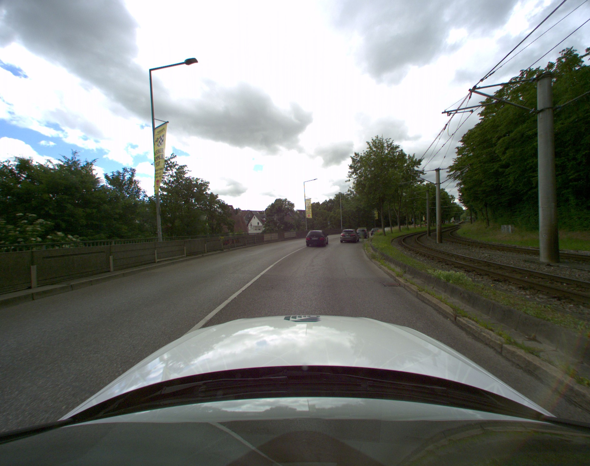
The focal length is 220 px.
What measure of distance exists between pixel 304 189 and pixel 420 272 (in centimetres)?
3701

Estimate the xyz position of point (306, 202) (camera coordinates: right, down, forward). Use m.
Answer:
(1.34, -5.53, 42.07)

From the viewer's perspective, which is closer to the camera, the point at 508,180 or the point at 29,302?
the point at 29,302

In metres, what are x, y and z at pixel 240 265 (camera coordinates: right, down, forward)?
(-2.61, 1.49, 9.91)

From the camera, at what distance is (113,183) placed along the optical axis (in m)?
18.1

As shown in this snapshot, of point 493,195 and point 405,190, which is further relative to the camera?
point 405,190

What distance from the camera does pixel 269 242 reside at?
2437 centimetres

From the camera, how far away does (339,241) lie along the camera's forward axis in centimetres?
2557

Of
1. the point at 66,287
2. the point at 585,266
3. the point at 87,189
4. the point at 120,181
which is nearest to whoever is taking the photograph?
the point at 66,287

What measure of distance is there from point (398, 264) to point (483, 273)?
243 cm

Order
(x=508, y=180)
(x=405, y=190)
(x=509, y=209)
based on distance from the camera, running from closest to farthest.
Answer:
(x=508, y=180)
(x=509, y=209)
(x=405, y=190)

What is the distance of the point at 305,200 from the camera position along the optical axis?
42.1 meters

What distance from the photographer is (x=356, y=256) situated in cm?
1304

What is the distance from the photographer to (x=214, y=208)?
27.1 m

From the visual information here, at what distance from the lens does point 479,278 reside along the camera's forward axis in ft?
19.5

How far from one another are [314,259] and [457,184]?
34082 millimetres

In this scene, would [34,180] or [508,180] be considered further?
[508,180]

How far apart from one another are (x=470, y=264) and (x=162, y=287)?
10845 millimetres

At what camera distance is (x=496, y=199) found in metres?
26.9

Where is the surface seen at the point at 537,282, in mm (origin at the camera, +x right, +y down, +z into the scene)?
(6013, 1272, 5562)

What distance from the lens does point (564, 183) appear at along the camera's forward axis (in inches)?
675

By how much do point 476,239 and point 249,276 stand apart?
2555cm

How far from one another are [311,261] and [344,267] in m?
2.32
